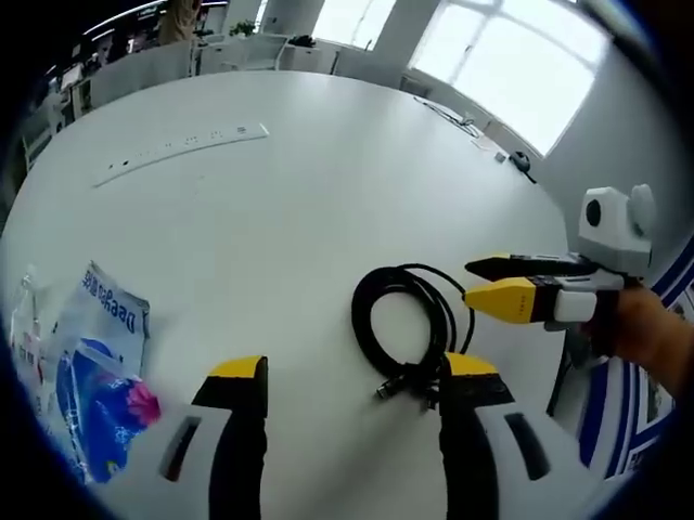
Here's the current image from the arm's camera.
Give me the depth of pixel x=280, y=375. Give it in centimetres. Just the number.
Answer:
13.6
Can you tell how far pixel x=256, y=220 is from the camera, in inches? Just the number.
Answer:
8.0
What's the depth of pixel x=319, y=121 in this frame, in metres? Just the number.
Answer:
0.384
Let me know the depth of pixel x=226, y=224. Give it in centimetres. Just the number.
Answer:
19.0
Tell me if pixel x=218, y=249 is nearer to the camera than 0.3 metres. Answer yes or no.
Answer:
Yes.
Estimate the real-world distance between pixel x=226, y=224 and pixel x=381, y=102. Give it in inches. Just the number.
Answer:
28.6
